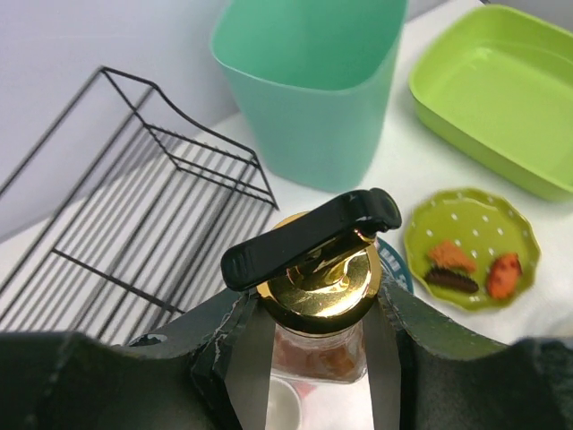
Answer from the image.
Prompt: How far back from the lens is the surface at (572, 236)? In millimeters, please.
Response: 551 millimeters.

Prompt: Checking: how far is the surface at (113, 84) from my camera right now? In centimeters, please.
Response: 58.2 centimeters.

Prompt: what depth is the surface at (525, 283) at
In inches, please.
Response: 20.4 inches.

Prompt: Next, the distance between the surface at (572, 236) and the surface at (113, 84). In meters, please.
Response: 0.720 meters.

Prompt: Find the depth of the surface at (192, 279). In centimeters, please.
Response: 61.6 centimeters.

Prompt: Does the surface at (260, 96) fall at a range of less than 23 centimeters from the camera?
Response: No.

